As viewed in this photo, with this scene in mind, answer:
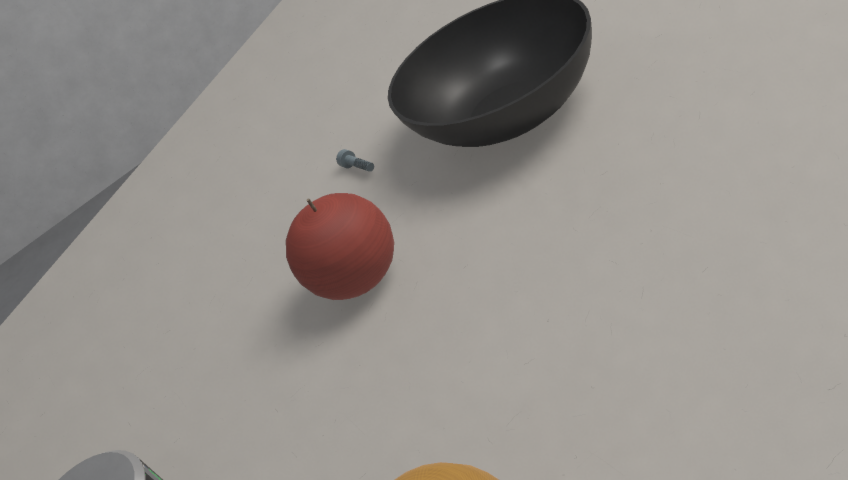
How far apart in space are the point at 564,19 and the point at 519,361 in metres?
0.311

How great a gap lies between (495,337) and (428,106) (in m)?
0.255

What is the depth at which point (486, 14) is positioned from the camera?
2.336ft

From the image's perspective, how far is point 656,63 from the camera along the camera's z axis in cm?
64.2

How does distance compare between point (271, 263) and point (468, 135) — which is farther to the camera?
point (271, 263)

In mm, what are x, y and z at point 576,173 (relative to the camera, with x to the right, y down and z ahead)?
(105, -46, 589)

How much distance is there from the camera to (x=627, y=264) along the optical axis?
1.663 feet

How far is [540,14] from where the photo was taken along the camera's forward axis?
0.692 m

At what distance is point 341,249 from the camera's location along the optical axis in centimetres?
55.0

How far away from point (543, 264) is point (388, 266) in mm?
107

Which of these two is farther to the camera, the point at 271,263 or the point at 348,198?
the point at 271,263

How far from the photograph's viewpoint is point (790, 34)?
1.958ft

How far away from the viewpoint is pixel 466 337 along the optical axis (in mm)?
521

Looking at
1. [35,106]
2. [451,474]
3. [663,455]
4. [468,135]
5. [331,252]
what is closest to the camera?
[451,474]

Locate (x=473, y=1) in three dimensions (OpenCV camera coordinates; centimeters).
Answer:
(5.0, -23.9, 85.4)

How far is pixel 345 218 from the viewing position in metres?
0.556

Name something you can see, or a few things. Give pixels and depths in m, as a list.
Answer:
- bowl (493, 72): 0.716 m
